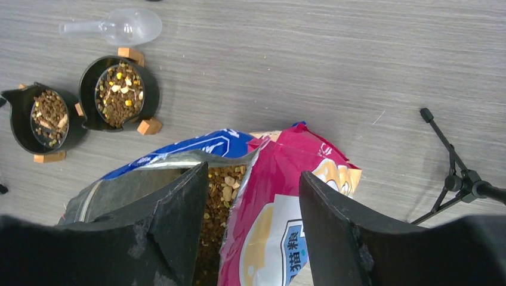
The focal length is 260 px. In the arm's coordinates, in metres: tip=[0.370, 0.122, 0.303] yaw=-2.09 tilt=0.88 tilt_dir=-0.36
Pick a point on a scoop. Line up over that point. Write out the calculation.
Scoop: at (129, 28)
Spot straight below the gripper: (284, 151)
Error right in the picture ≈ -0.273 m
Error up in the picture ≈ 0.214 m
Picture right, in the arm's axes = (cos(yaw), sin(yaw)) = (cos(-2.09), sin(-2.09)) = (-0.496, -0.868)
Picture up, in the arm's axes = (-sin(yaw), cos(yaw)) = (0.868, -0.496)
Move = error right × picture right + error up × picture up = -0.273 × (-0.496, -0.868) + 0.214 × (0.868, -0.496) = (0.321, 0.131) m
New position = tip + move = (0.370, 0.122) + (0.321, 0.131) = (0.691, 0.253) m
Distance to move = √(0.321² + 0.131²) = 0.347 m
Already lined up (within 0.02 m)? 0.347 ≥ 0.02, so no
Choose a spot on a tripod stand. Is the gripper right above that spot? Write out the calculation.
Tripod stand: at (473, 189)
Spot straight below the gripper: (284, 151)
Error right in the picture ≈ 0.242 m
Error up in the picture ≈ -0.040 m
Picture right, in the arm's axes = (cos(yaw), sin(yaw)) = (cos(-2.09), sin(-2.09)) = (-0.496, -0.868)
Picture up, in the arm's axes = (-sin(yaw), cos(yaw)) = (0.868, -0.496)
Move = error right × picture right + error up × picture up = 0.242 × (-0.496, -0.868) + (-0.040) × (0.868, -0.496) = (-0.155, -0.190) m
New position = tip + move = (0.370, 0.122) + (-0.155, -0.190) = (0.215, -0.068) m
Distance to move = √((-0.155)² + (-0.190)²) = 0.245 m
Lined up (within 0.02 m)? 0.245 ≥ 0.02, so no
